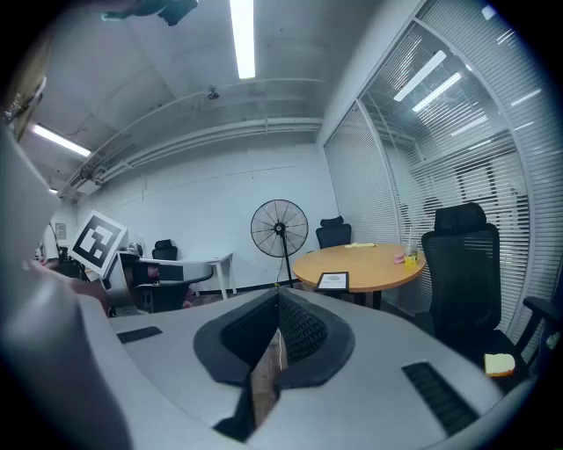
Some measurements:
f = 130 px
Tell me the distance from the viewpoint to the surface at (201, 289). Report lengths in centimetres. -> Somewhere near 212.3 centimetres.
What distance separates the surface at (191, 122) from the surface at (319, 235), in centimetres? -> Just about 337.3 centimetres.
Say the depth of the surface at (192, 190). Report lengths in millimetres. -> 2253 millimetres from the camera.
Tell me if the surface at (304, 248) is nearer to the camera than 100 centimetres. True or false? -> False.
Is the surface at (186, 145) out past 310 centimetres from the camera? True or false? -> False.
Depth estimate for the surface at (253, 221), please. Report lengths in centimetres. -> Somewhere near 183.6 centimetres.
